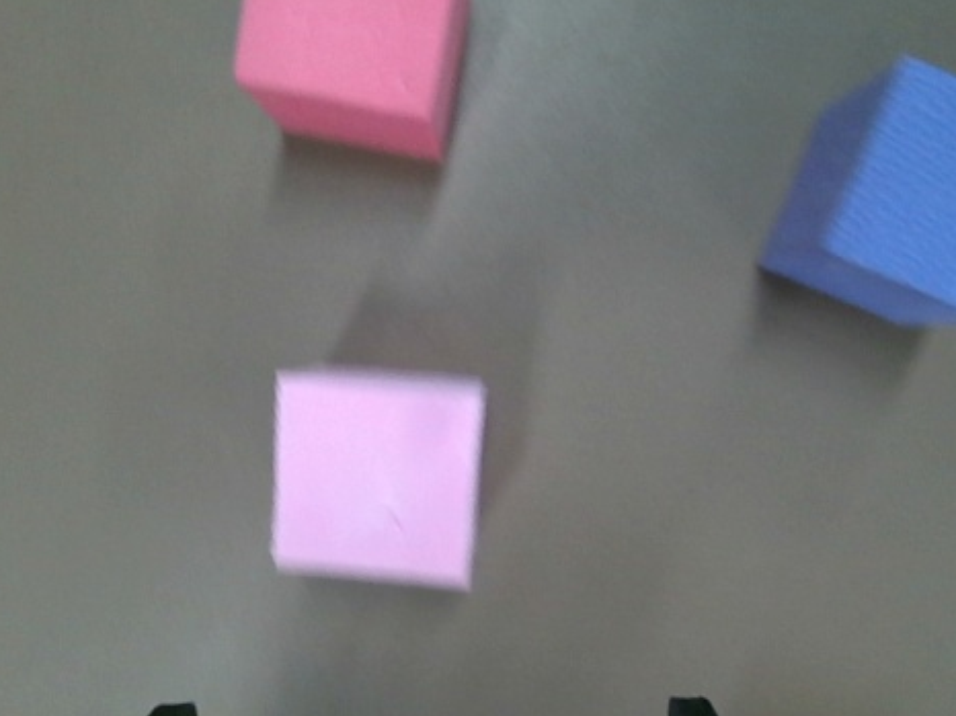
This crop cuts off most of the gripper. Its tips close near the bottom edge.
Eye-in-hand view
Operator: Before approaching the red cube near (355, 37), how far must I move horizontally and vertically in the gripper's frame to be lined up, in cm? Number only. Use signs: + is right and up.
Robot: [-2.6, 16.3]
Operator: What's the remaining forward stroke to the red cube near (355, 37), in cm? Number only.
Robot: 8.6
